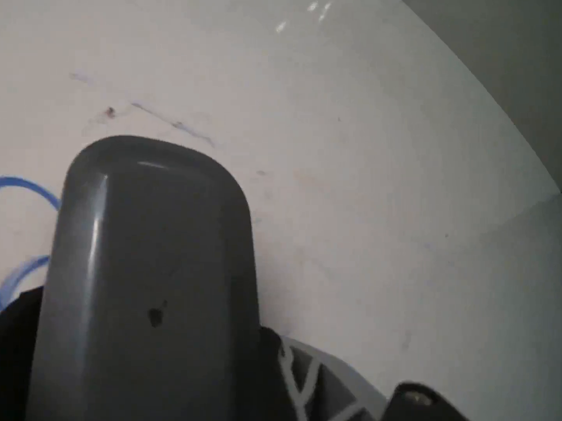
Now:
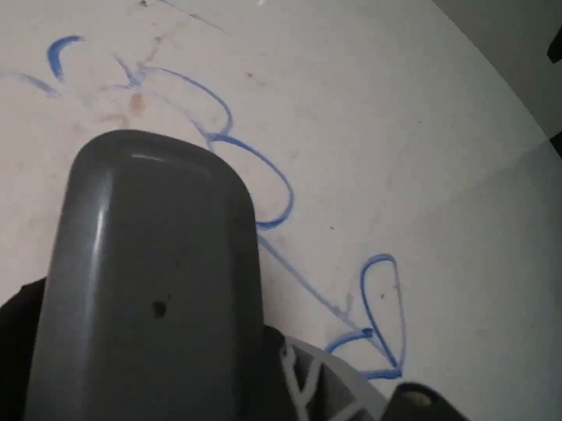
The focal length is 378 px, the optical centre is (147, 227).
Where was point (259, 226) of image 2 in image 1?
out of view
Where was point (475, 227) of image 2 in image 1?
[496, 366]
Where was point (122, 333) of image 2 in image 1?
moved
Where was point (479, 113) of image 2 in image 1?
[507, 201]
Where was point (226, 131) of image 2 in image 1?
hidden
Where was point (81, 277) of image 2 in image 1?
moved
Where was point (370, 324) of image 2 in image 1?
out of view
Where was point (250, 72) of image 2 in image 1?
hidden
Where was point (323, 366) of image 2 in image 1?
on the gripper
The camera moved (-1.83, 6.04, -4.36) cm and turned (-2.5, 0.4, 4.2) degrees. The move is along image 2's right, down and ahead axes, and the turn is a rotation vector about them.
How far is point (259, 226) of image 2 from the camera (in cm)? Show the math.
In image 1: out of view, so can't triangulate
Estimated depth ≈ 15.6 cm
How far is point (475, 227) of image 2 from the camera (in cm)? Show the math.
In image 1: (496, 366)
Lens distortion: too large to triangulate
Estimated depth ≈ 24.0 cm
